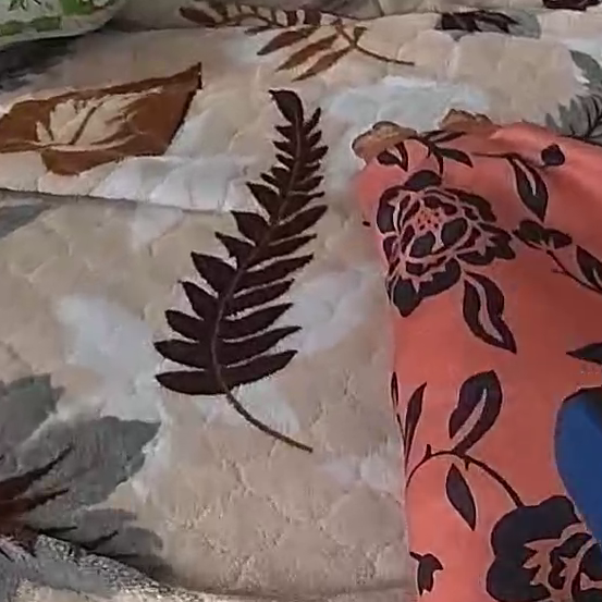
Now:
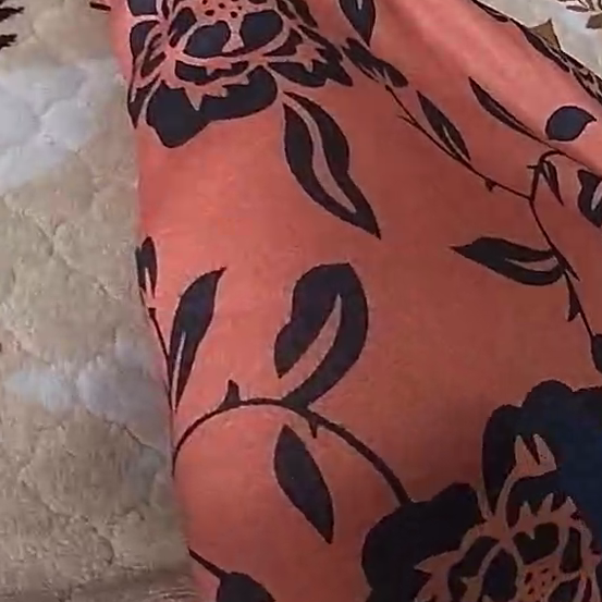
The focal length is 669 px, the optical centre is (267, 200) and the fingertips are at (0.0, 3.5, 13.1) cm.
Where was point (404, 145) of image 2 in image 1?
[549, 290]
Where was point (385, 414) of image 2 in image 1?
[510, 455]
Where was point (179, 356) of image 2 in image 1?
[407, 438]
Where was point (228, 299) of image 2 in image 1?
[428, 400]
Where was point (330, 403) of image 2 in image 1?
[477, 450]
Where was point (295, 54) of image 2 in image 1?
[474, 246]
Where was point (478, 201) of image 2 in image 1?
out of view
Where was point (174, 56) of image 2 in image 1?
[404, 258]
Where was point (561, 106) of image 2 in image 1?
out of view
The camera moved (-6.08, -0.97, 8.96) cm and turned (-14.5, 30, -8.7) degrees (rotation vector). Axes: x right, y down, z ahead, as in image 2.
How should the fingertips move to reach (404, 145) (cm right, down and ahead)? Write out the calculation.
In image 1: (549, 290)
Lens distortion: too large to triangulate
Depth by eye ≈ 16.2 cm
Right of the camera = (x − centre x) × depth ÷ focal length = (404 − 267) × 16.2 ÷ 669 = 3.3 cm
Down from the camera = (y − centre y) × depth ÷ focal length = (145 − 200) × 16.2 ÷ 669 = -1.3 cm
From the fingertips = (right, down, depth) − fingertips = (3.3, -1.3, 16.2) − (0.0, 3.5, 13.1) = (3.3, -4.8, 3.1) cm
Between the fingers? no
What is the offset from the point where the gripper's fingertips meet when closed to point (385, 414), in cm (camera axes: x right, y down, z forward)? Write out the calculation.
In image 1: (510, 455)
Lens distortion: too large to triangulate
Depth by eye ≈ 11.5 cm
Right of the camera ≈ 2.1 cm
Down from the camera ≈ 3.9 cm
From the fingertips = (right, down, depth) − fingertips = (2.1, 3.9, 11.5) − (0.0, 3.5, 13.1) = (2.1, 0.4, -1.6) cm
Between the fingers? maybe
